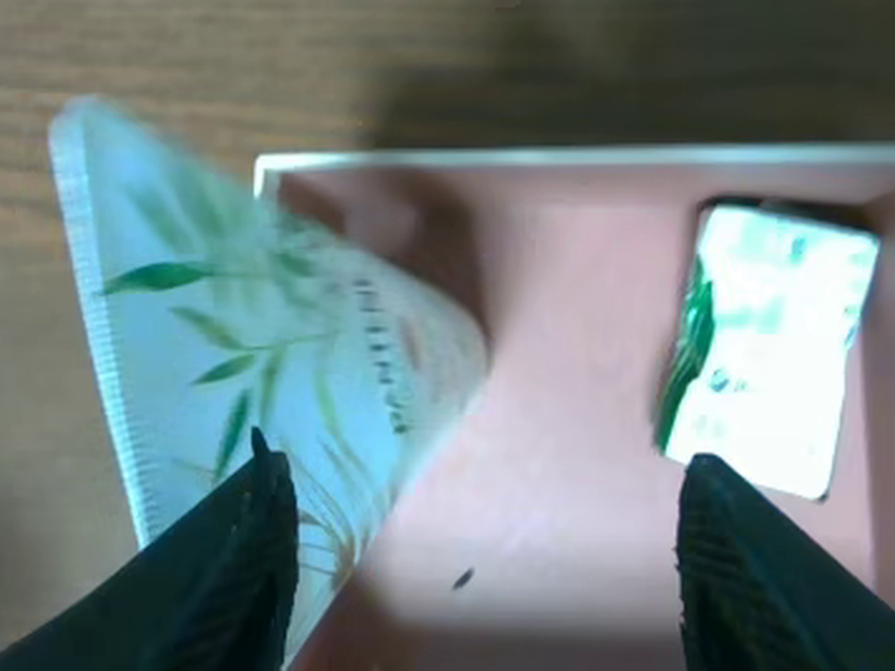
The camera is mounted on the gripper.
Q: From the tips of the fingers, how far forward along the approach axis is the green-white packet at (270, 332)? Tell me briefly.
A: 35 mm in the pointing direction.
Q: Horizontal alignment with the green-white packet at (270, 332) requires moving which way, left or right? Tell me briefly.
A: From what I can see, left.
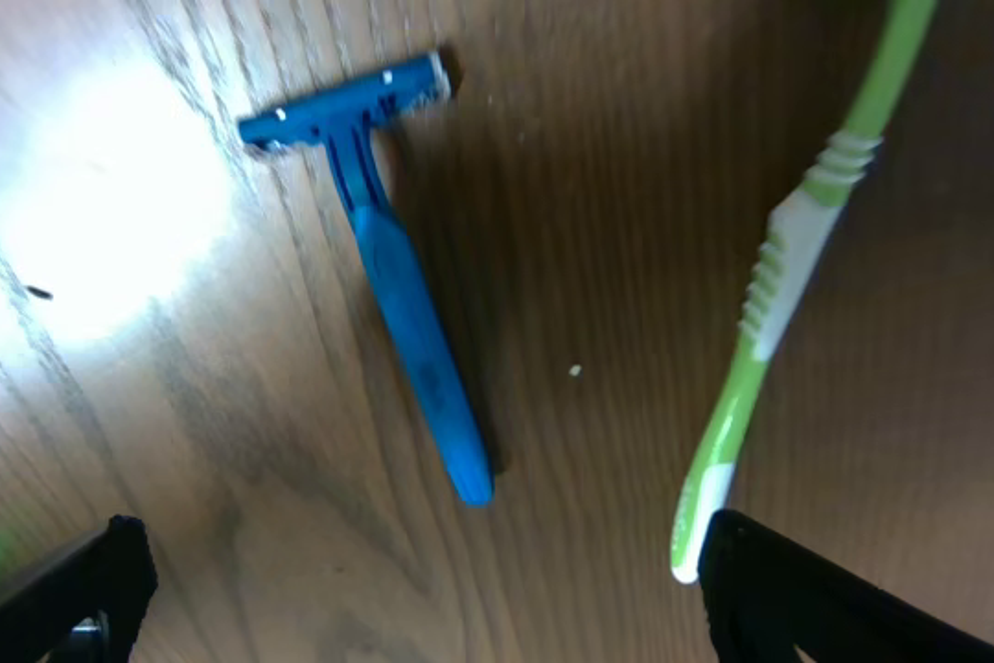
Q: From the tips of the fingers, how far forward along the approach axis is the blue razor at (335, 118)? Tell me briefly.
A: 51 mm in the pointing direction.
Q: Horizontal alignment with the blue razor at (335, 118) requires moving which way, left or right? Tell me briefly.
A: From what I can see, left.
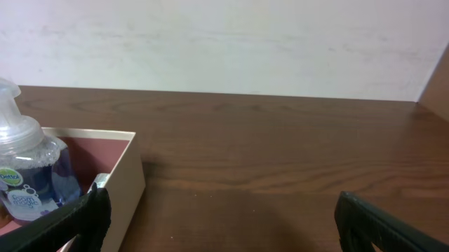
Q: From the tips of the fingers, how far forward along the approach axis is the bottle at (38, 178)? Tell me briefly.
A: 106 mm in the pointing direction.
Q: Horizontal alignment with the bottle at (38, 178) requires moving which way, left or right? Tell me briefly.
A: From what I can see, left.
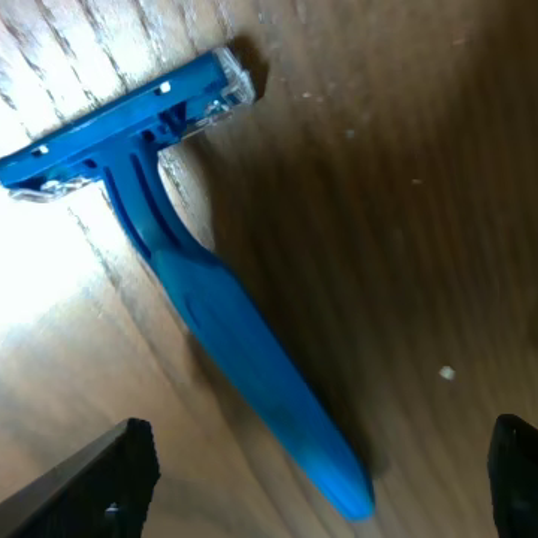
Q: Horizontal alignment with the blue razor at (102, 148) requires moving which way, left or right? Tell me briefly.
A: From what I can see, left.
